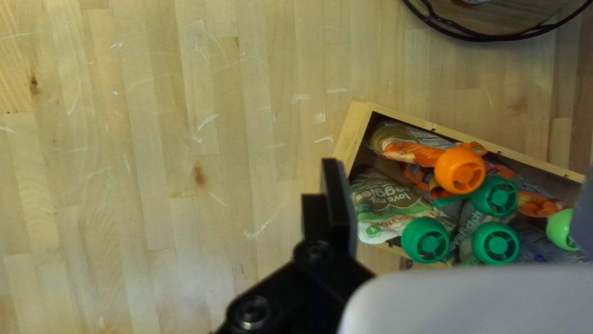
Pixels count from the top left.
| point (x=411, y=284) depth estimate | 0.09 m. |
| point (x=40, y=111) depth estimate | 0.40 m. |
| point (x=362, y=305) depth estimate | 0.09 m. |
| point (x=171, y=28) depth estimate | 0.40 m. |
